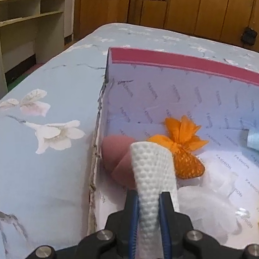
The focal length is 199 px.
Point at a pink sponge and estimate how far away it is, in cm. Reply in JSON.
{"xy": [117, 158], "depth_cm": 15.2}
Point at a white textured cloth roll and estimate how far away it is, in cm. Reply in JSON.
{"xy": [152, 174], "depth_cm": 12.2}
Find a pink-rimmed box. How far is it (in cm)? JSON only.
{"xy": [206, 69], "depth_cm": 18.6}
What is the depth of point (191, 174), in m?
0.170
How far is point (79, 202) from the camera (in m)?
0.151
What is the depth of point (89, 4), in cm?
244.7
